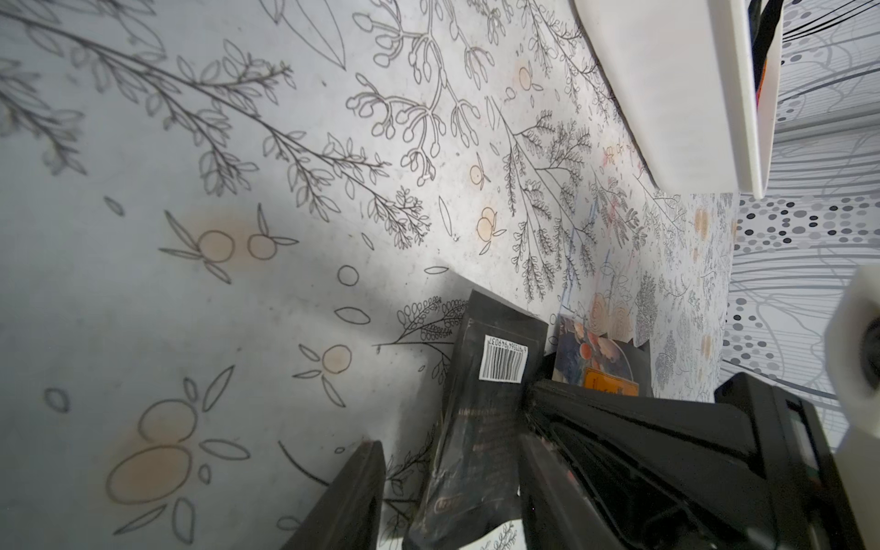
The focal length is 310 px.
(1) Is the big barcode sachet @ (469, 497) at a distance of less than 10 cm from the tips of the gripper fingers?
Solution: yes
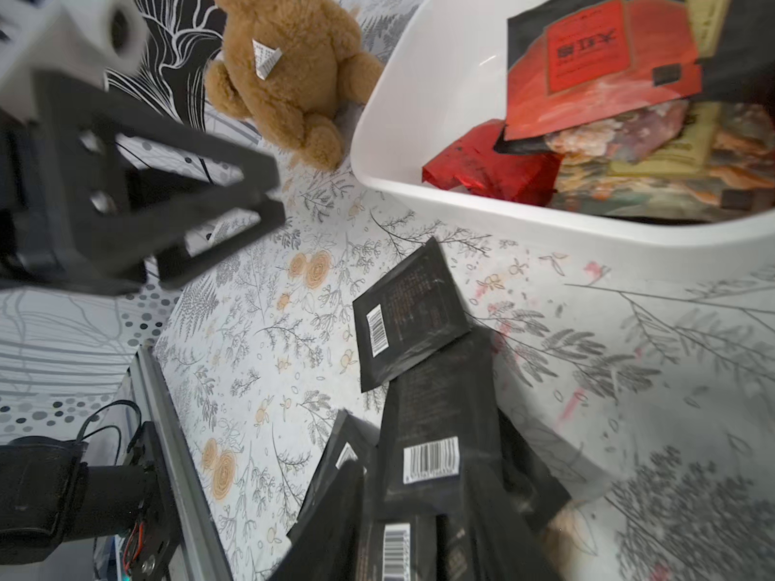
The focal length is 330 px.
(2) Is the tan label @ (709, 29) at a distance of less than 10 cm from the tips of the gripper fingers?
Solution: no
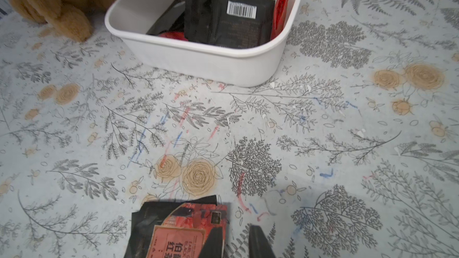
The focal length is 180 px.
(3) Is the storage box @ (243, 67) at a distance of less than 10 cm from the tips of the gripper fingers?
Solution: no
